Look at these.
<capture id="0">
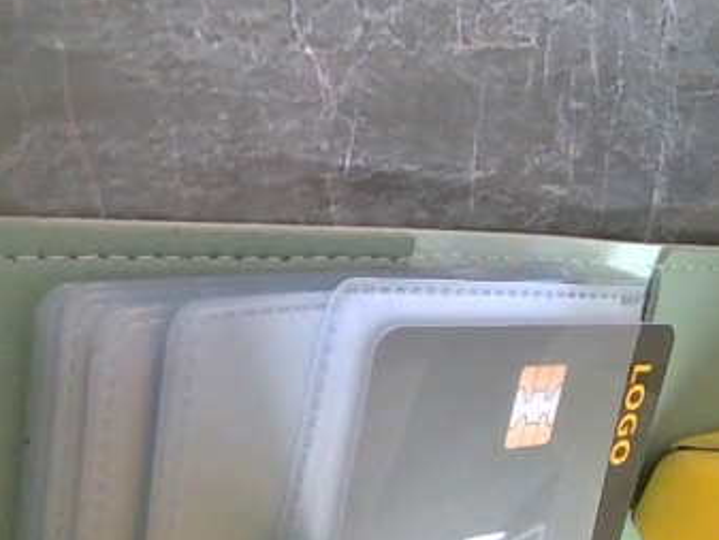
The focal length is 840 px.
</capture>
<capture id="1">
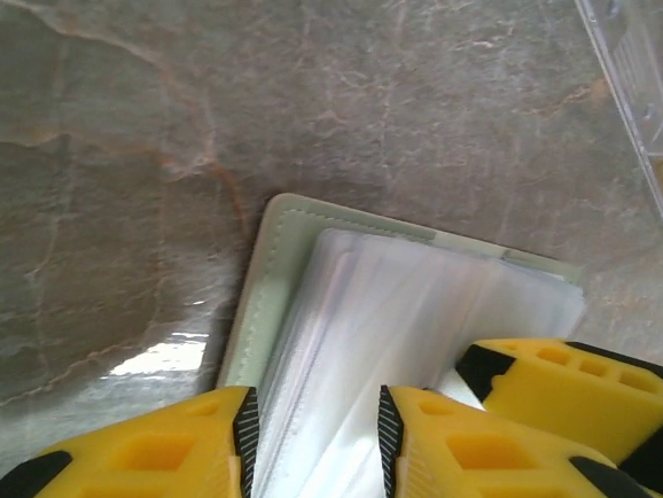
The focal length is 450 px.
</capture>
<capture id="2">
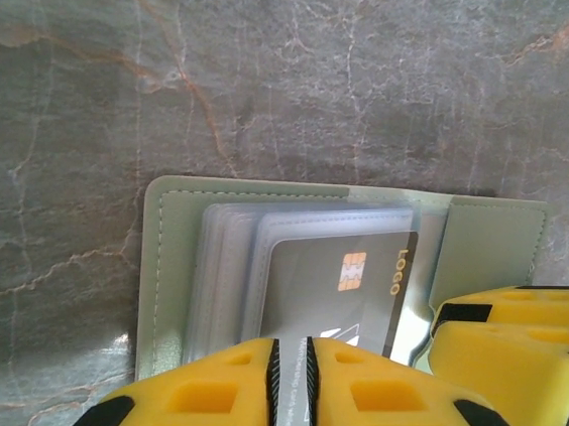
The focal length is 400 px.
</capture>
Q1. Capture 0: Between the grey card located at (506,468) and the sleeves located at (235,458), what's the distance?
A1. 39 mm

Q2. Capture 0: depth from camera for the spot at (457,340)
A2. 102 mm

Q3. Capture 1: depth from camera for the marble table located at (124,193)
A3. 84 mm

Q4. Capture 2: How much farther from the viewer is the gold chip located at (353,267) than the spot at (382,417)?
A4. 50 mm

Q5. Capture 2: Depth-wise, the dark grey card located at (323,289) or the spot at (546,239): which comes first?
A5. The dark grey card located at (323,289)

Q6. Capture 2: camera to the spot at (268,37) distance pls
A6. 96 mm

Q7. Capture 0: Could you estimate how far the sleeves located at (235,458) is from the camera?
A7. 87 mm

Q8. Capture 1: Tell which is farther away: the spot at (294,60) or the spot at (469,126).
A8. The spot at (469,126)

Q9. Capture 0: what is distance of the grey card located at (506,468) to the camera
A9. 109 mm

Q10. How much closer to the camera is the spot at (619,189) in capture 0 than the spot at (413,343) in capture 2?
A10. 24 mm

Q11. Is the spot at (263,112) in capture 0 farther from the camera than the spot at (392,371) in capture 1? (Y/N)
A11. N

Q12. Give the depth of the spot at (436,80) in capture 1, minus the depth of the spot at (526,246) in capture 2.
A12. -51 mm

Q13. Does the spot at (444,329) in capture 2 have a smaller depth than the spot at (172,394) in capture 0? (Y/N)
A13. N

